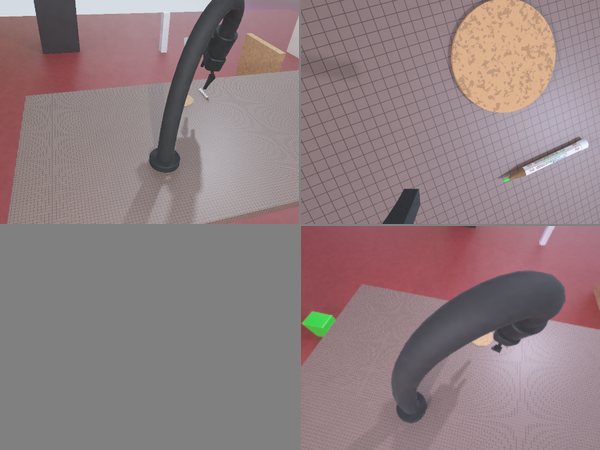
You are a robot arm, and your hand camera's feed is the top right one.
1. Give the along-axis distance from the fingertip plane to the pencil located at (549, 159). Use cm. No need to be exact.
15 cm
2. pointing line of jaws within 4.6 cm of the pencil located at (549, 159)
No
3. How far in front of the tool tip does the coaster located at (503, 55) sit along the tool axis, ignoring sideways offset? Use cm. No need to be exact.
14 cm
